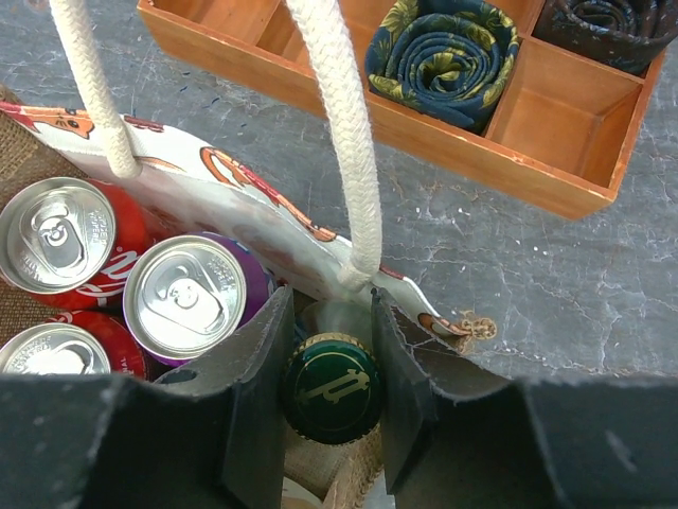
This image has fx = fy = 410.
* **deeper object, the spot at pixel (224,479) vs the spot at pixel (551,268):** spot at pixel (551,268)
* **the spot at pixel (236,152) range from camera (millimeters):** 312
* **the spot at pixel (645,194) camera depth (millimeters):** 306
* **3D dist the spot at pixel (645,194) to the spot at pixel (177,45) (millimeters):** 369
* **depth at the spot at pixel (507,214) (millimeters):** 303
